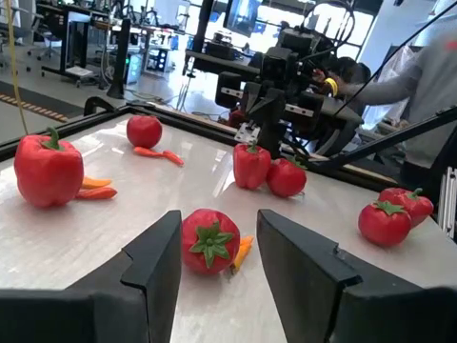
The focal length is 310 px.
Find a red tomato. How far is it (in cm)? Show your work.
Pixel: (210, 232)
Opposite edges: (210, 210), (210, 273)
Size in the image = 273 - 210 = 63 px
Real size: about 6.3 cm
Distance from the camera = focal length * real size / size in the image = 310 * 6.3 / 63 = 31.0 cm
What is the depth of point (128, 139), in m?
0.593
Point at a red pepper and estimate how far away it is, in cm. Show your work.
Pixel: (48, 165)
Opposite edges: (43, 136), (56, 205)
Size in the image = sqrt((56 - 43)^2 + (205 - 136)^2) = 70 px
Real size: about 8.0 cm
Distance from the camera = focal length * real size / size in the image = 310 * 8.0 / 70 = 35.4 cm
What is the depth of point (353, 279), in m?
0.061
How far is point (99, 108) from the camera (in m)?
0.737
